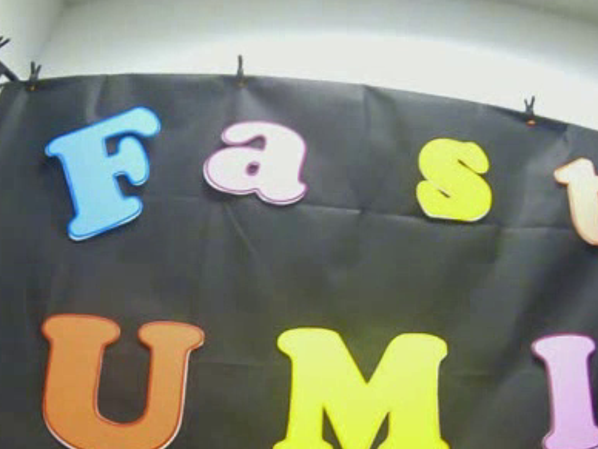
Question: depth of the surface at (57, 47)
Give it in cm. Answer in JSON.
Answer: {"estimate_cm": 149.9}

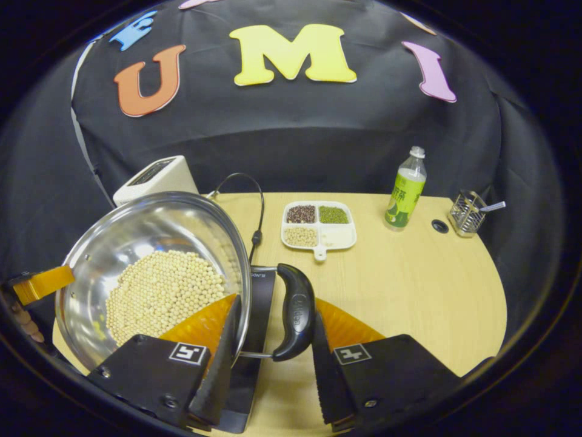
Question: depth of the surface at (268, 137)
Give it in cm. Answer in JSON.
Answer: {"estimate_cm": 55.4}

